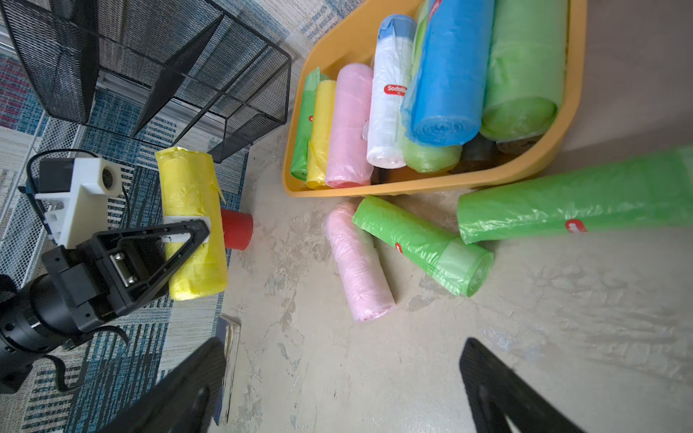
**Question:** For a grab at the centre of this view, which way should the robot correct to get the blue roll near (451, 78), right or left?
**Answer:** Right

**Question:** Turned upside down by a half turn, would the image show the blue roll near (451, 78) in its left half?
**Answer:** Yes

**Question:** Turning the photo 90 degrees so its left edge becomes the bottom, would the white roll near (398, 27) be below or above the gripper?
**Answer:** Above

